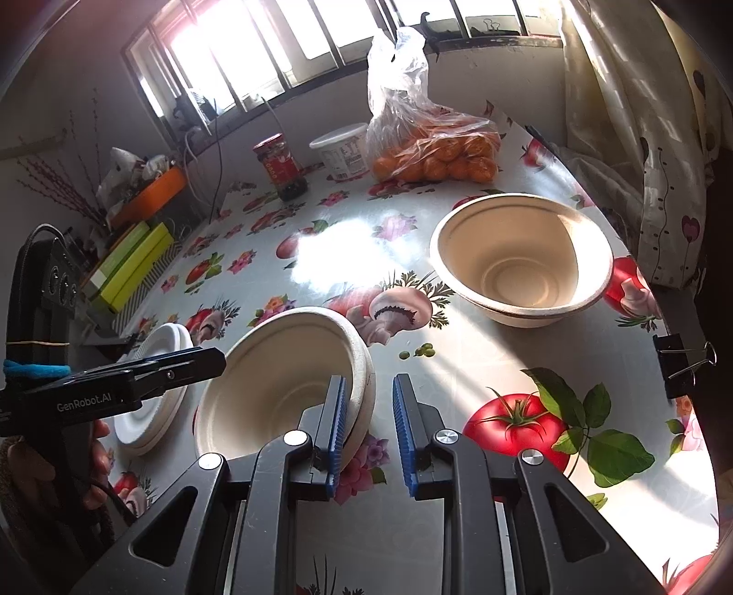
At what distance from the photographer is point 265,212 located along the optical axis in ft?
1.777

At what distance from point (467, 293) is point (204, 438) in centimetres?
18.7

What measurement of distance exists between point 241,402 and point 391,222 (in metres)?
0.259

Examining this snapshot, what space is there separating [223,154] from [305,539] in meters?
0.844

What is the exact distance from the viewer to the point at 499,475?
62mm

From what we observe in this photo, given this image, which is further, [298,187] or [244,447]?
[298,187]

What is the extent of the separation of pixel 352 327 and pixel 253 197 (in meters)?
0.681

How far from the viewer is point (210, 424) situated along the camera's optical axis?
0.517 ft

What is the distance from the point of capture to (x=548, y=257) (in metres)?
0.195

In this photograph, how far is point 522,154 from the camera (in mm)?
335

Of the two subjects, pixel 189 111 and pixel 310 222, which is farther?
pixel 189 111

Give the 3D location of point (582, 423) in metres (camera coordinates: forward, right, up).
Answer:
(0.121, 0.129, -0.067)

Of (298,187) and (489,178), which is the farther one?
(298,187)

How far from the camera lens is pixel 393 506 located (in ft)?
0.441

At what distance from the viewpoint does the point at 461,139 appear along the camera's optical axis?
1.027ft

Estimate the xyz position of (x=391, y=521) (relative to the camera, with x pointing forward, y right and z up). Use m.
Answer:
(0.128, 0.015, -0.120)

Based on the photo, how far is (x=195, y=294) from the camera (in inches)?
16.20

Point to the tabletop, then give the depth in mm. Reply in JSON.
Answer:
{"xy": [481, 366], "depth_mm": 174}
